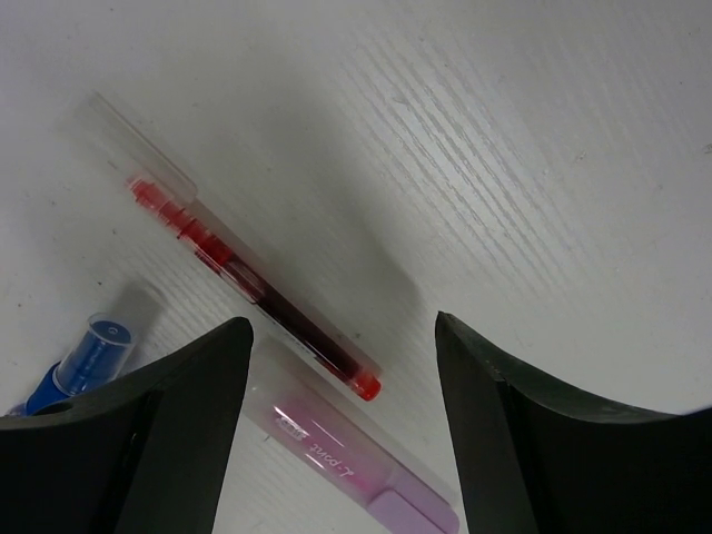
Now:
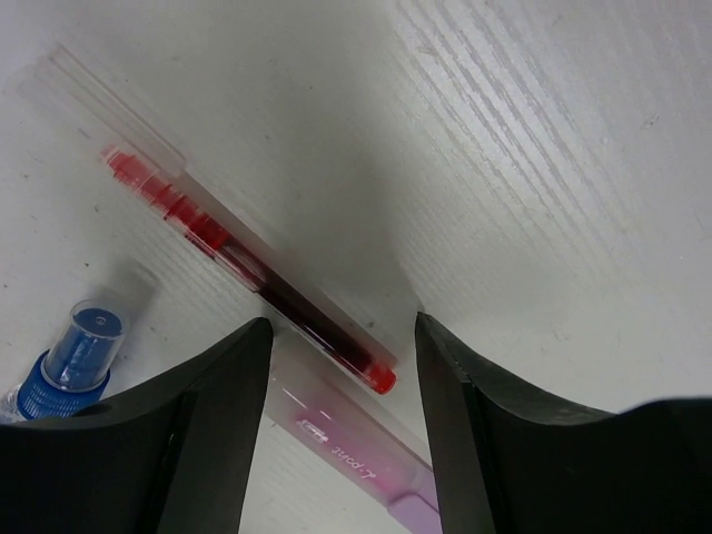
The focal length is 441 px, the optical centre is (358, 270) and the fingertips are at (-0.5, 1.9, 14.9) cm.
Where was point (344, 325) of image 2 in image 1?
[333, 336]
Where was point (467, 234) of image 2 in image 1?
[439, 251]
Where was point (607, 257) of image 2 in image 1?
[558, 271]
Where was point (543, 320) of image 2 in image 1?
[508, 329]
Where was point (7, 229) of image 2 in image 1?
[29, 251]
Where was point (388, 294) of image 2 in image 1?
[372, 307]
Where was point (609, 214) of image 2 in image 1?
[556, 233]
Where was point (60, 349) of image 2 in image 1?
[74, 358]
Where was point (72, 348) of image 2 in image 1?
[87, 355]
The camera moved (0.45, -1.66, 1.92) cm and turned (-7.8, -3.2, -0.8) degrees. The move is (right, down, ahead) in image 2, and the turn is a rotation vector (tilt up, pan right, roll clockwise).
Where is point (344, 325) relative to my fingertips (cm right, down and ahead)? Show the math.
In image 1: (333, 336)
Lens distortion: small
Corrected for the turn = (333, 336) rotated by (7.8, 3.2, 0.8) degrees = (357, 275)
Disparity in y = 275 - 325 = -50 px
Pixels from centre = 275 - 270 = 5 px
Depth = (focal length * move down - pixels from centre * move ahead) / disparity = (441 * (-1.66) - 5 * 1.92) / (-50) = (-732.06 - 9.6) / (-50) = -741.66 / (-50) = 14.8 cm
Right of the camera = (x - centre x) * depth / focal length = (344 - 358) * 14.8 / 441 = -0.5 cm
Down from the camera = (y - centre y) * depth / focal length = (325 - 270) * 14.8 / 441 = 1.8 cm
From the fingertips = (right, down, depth) - fingertips = (-0.5, 1.8, 14.8) - (-0.5, 1.9, 14.9) = (0.0, -0.1, -0.1) cm
Between the fingers? yes
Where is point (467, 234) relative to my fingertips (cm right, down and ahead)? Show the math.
In image 1: (439, 251)
Lens distortion: small
Corrected for the turn = (439, 251) rotated by (7.8, 3.2, 0.8) degrees = (467, 191)
Disparity in y = 191 - 234 = -43 px
Pixels from centre = 191 - 270 = -79 px
Depth = (focal length * move down - pixels from centre * move ahead) / disparity = (441 * (-1.66) - (-79) * 1.92) / (-43) = (-732.06 - (-151.68)) / (-43) = -580.38 / (-43) = 13.5 cm
Right of the camera = (x - centre x) * depth / focal length = (467 - 358) * 13.5 / 441 = 3.3 cm
Down from the camera = (y - centre y) * depth / focal length = (234 - 270) * 13.5 / 441 = -1.1 cm
From the fingertips = (right, down, depth) - fingertips = (3.3, -1.1, 13.5) - (-0.5, 1.9, 14.9) = (3.8, -3.0, -1.4) cm
Between the fingers? no
